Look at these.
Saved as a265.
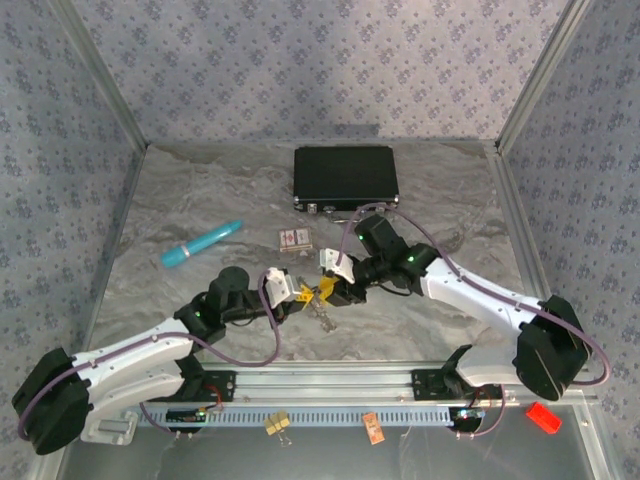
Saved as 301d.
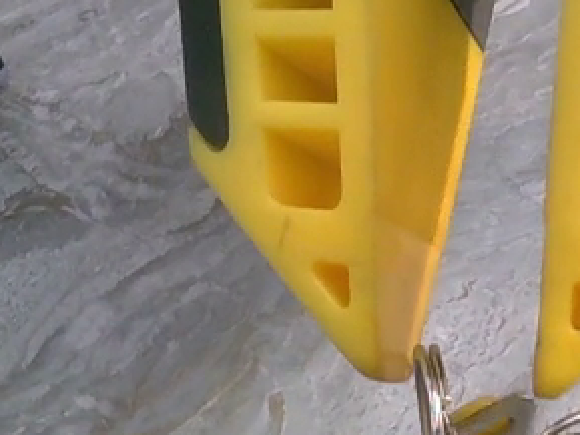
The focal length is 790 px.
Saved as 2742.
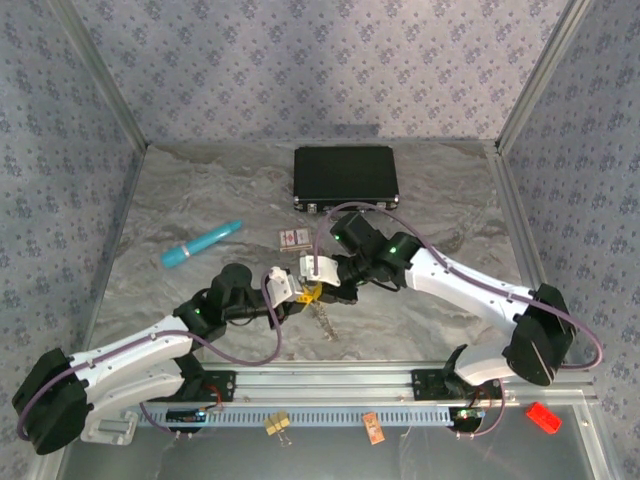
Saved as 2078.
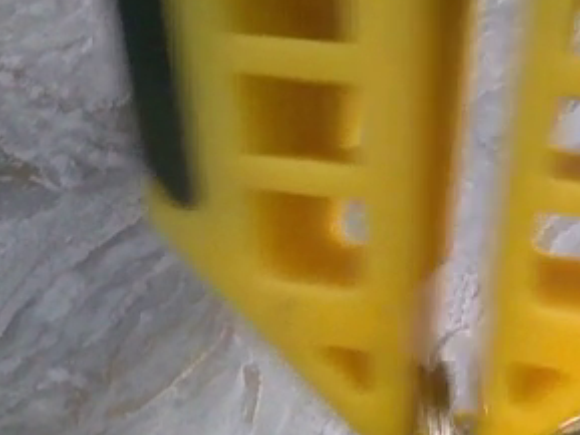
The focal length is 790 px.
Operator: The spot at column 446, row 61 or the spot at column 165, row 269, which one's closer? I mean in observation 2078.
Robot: In the comparison between the spot at column 165, row 269 and the spot at column 446, row 61, the closer to the camera is the spot at column 446, row 61.
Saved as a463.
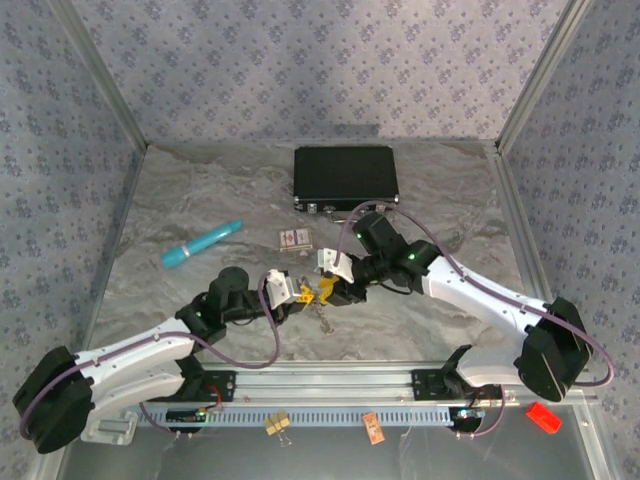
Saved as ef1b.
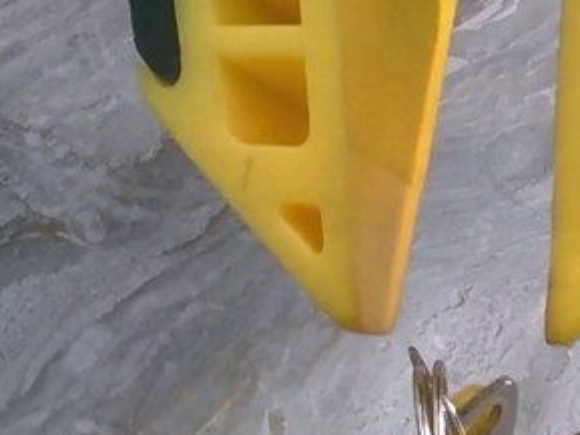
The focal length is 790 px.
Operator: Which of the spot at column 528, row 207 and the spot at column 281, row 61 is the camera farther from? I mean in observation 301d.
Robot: Looking at the spot at column 528, row 207 and the spot at column 281, row 61, the one further back is the spot at column 528, row 207.
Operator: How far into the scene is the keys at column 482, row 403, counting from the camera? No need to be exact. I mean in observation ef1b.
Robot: The range from the camera to the keys at column 482, row 403 is 26 centimeters.
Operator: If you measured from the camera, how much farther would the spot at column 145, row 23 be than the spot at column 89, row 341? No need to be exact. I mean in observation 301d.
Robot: The depth of the spot at column 145, row 23 exceeds that of the spot at column 89, row 341 by 18 centimeters.
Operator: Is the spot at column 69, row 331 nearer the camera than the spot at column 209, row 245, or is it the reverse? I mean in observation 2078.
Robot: Of the spot at column 69, row 331 and the spot at column 209, row 245, the lower depth value goes to the spot at column 209, row 245.
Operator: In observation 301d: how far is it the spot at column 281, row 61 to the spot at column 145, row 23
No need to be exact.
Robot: Measured in 3D, the distance from the spot at column 281, row 61 to the spot at column 145, row 23 is 42 centimeters.
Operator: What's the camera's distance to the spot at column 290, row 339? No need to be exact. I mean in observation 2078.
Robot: The distance from the camera to the spot at column 290, row 339 comes out to 8 centimeters.
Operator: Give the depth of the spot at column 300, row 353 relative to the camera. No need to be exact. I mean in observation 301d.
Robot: The distance from the camera to the spot at column 300, row 353 comes out to 30 centimeters.
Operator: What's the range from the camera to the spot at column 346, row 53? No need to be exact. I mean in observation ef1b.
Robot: The estimated depth of the spot at column 346, row 53 from the camera is 9 centimeters.
